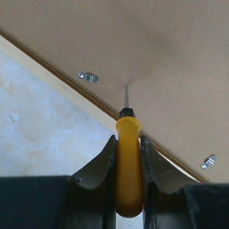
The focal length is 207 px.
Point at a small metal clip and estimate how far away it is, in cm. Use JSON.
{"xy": [88, 77], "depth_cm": 22.5}
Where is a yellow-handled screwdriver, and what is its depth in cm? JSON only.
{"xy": [128, 162], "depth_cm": 11.5}
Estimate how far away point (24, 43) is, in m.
0.22
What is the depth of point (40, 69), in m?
0.23
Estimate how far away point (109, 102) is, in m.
0.23
